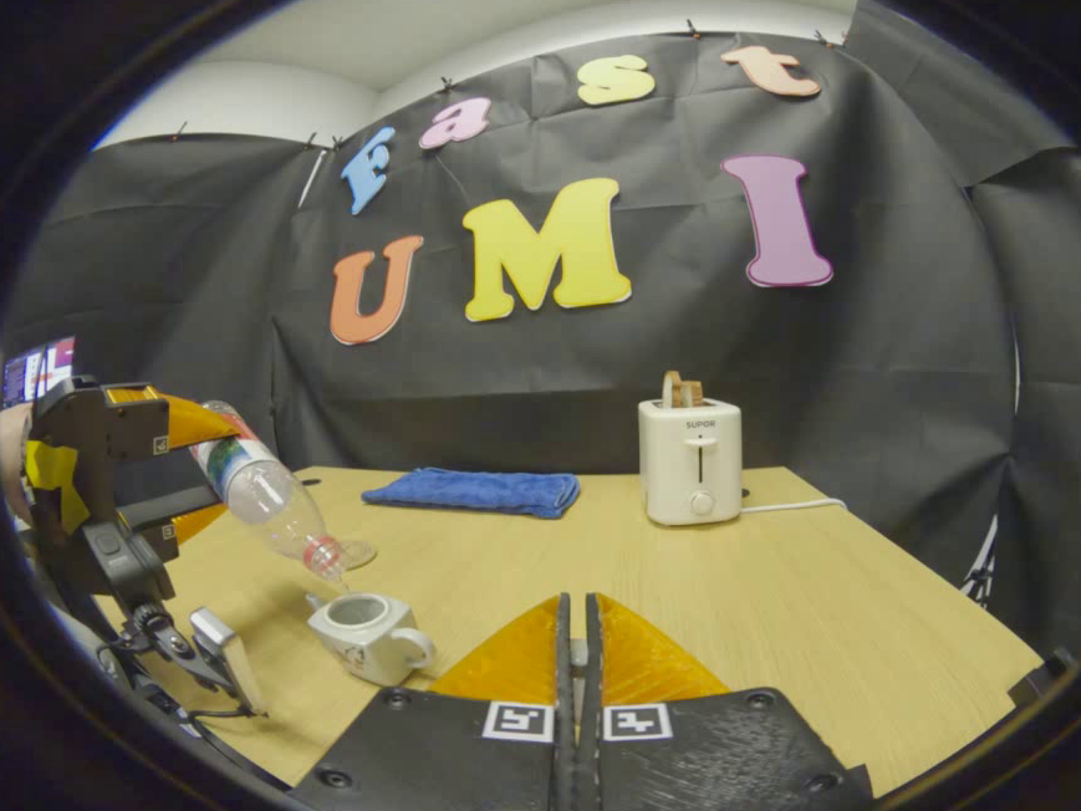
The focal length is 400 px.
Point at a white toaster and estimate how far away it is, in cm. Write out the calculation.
Pixel: (688, 438)
Edges: (640, 455), (741, 452)
Apparent span = sqrt((741 - 640)^2 + (455 - 452)^2) = 101 px
Actual span: about 12.3 cm
Depth = focal length * actual span / apparent span = 400 * 12.3 / 101 = 48.7 cm
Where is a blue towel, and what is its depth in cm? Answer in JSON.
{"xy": [516, 494], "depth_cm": 57.7}
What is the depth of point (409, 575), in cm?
35.1
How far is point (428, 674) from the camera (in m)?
0.191
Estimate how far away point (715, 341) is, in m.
0.624
